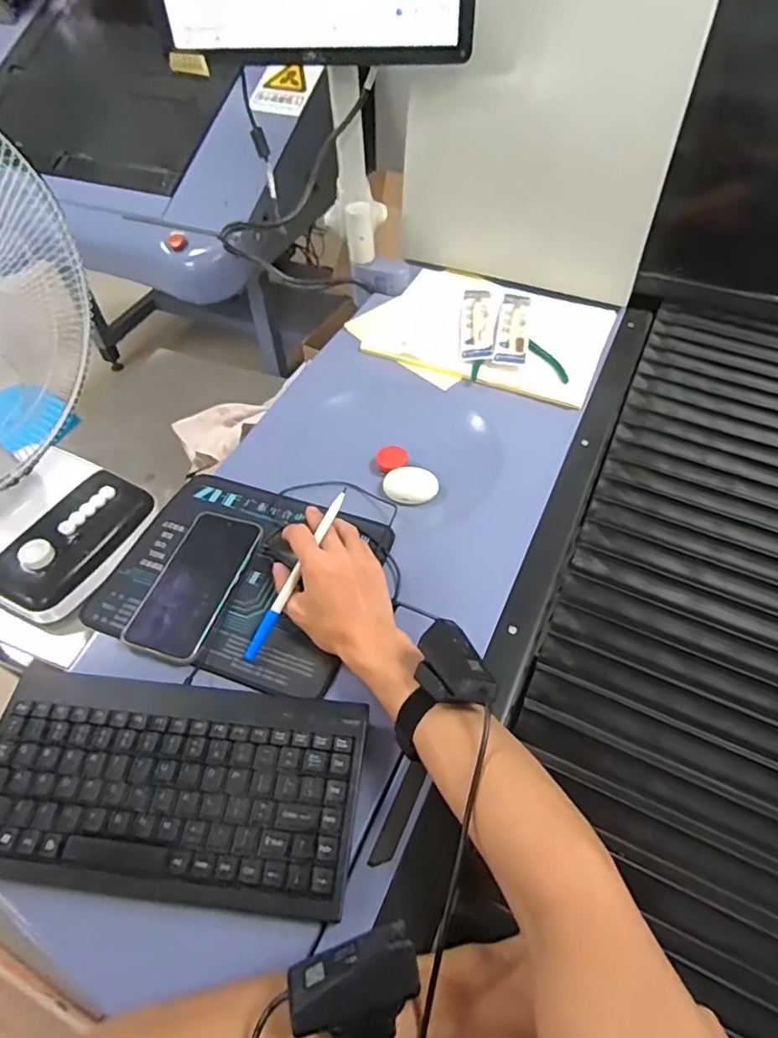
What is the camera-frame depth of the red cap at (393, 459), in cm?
69.8
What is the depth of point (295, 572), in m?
0.517
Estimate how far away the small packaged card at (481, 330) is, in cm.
82.6
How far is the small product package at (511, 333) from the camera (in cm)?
80.6
